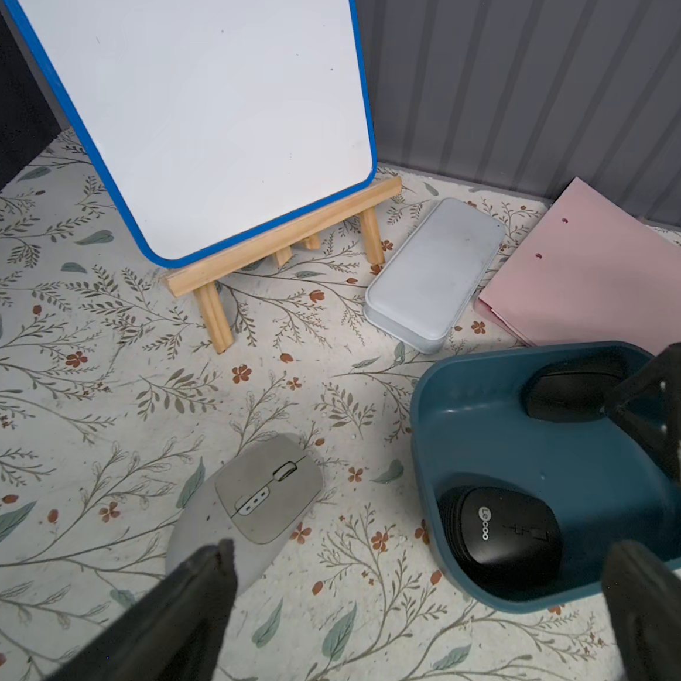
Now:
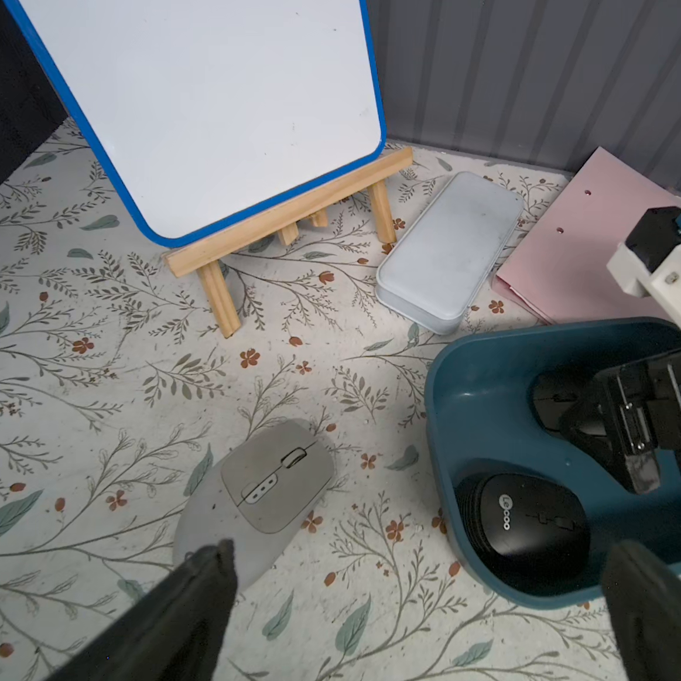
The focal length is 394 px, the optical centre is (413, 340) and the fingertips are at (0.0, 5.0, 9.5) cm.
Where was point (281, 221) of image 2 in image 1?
[279, 243]
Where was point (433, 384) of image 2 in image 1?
[419, 400]
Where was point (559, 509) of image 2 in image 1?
[534, 520]
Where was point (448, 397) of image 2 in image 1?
[433, 413]
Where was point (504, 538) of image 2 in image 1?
[483, 548]
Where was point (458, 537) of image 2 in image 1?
[440, 546]
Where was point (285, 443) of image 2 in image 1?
[276, 457]
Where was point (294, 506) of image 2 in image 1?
[285, 518]
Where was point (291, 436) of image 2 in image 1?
[282, 450]
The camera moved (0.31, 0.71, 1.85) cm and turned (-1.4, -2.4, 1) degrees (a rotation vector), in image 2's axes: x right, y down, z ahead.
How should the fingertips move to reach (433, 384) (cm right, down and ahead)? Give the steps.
In image 1: (419, 400)
Lens distortion: small
Without the rotation = (419, 400) rotated by (1.4, 2.4, -1) degrees = (436, 390)
Parallax in y = 390 - 384 = 6 px, too small to triangulate
Depth ≈ 29.0 cm
Right of the camera ≈ 1.5 cm
Down from the camera ≈ 3.0 cm
From the fingertips = (right, down, depth) - fingertips = (1.5, 3.0, 29.0) - (0.0, 5.0, 9.5) = (1.5, -2.0, 19.5) cm
Would closing now pinch that exact spot? no
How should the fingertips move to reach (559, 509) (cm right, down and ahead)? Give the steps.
In image 1: (534, 520)
Lens distortion: small
Without the rotation = (534, 520) rotated by (1.4, 2.4, -1) degrees = (554, 509)
Parallax in x = 554 - 559 = -5 px, too small to triangulate
Depth ≈ 27.2 cm
Right of the camera ≈ 10.1 cm
Down from the camera ≈ 10.9 cm
From the fingertips = (right, down, depth) - fingertips = (10.1, 10.9, 27.2) - (0.0, 5.0, 9.5) = (10.1, 5.9, 17.7) cm
Would closing now pinch that exact spot? no
